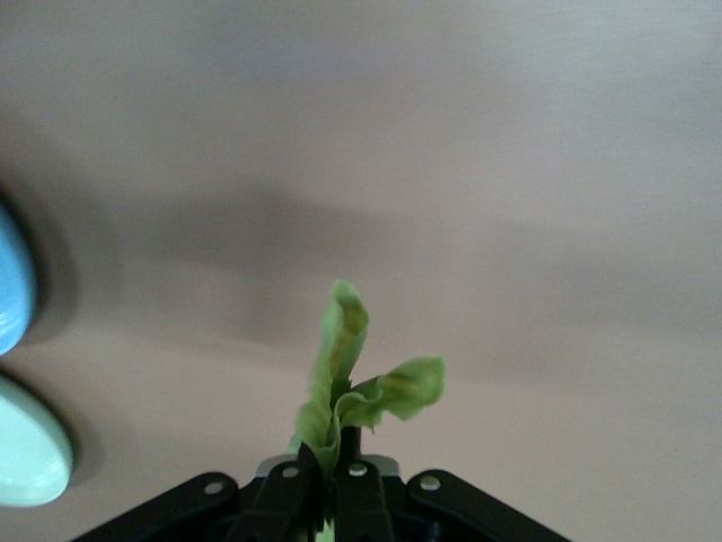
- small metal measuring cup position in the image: Can't see any small metal measuring cup
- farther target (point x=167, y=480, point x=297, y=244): Point x=167, y=480
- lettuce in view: Yes
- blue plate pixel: x=12, y=288
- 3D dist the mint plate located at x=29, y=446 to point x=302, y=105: 40 cm
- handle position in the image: No handle visible
